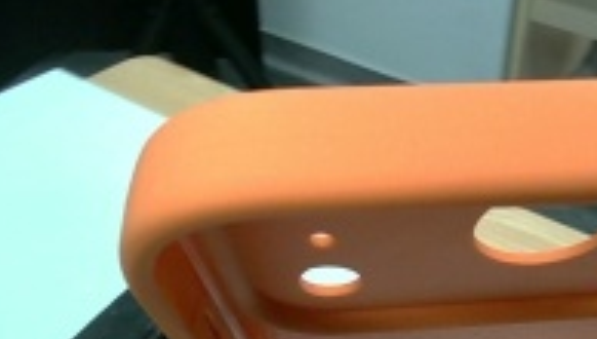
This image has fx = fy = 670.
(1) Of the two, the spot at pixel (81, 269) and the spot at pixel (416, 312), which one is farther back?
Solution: The spot at pixel (81, 269).
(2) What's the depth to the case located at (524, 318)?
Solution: About 7.4 centimeters.
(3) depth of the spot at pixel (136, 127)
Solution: About 62.8 centimeters.
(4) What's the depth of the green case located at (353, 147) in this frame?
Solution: I don't see a green case.
